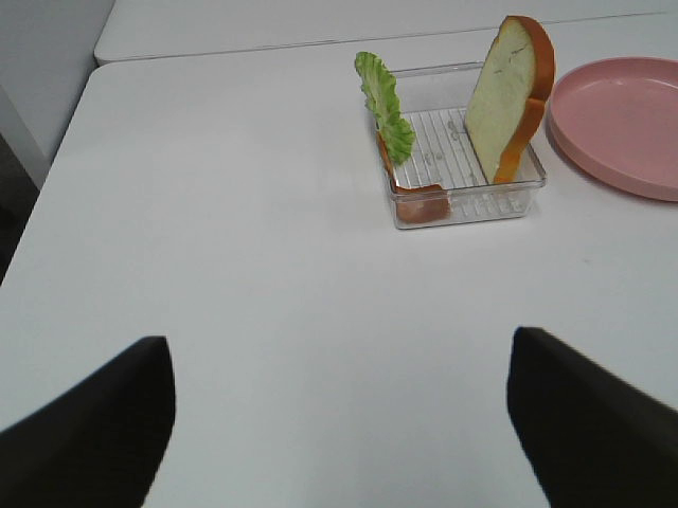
**What is the fingertip distance to the bread slice located at <504, 111>? Reply in plain English.**
It measures 40.4 centimetres.

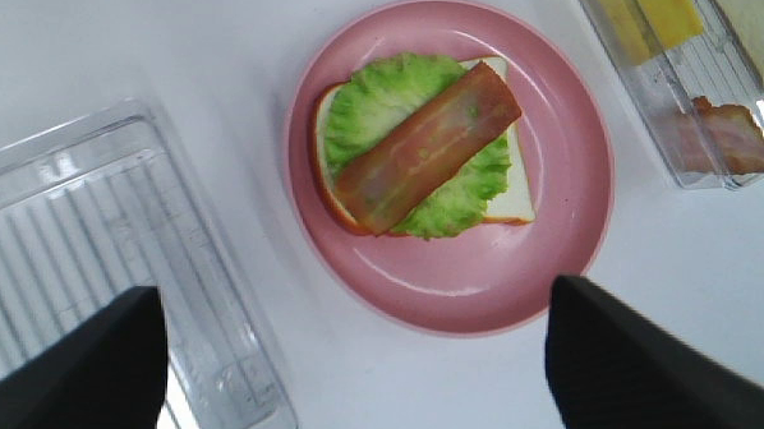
**What is the fingertip distance to the bread slice located at <512, 207>? Reply in plain English.**
It measures 28.8 centimetres.

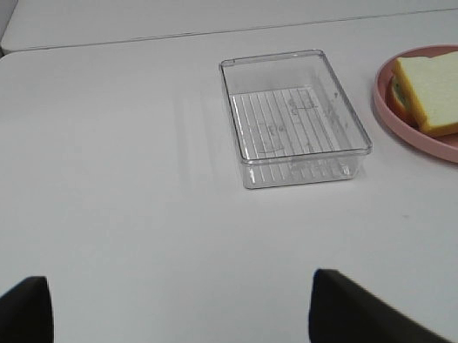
**What is the fingertip distance to the pink plate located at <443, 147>? Reply in plain English.**
It measures 44.9 centimetres.

